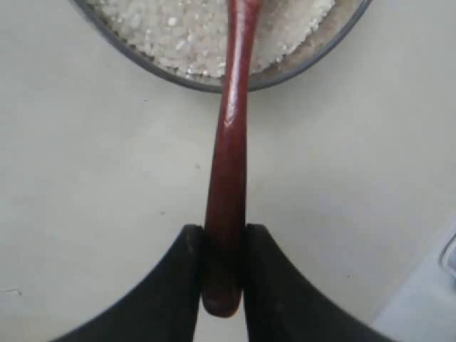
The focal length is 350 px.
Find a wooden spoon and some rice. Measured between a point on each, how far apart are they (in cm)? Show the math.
Wooden spoon: pixel (229, 164), depth ≈ 10.8 cm
Rice: pixel (179, 28), depth ≈ 12.5 cm
Gap in the image plane ≈ 5.1 cm
Depth gap = 12.5 - 10.8 = 1.7 cm
Straight-line distance = sqrt(gap in the image plane^2 + depth gap^2) = sqrt(5.1^2 + 1.7^2) = 5.4 cm
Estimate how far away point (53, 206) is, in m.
0.192
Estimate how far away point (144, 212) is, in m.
0.221
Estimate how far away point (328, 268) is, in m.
0.356
